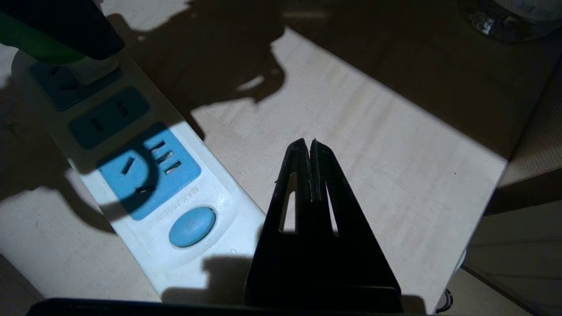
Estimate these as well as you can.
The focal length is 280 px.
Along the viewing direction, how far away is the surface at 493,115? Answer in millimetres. 178
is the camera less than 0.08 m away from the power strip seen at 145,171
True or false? false
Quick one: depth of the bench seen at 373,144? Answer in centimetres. 17.2
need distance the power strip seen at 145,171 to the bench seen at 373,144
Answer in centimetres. 12.6
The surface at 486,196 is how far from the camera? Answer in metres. 0.159
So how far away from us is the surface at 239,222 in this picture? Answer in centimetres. 12.9
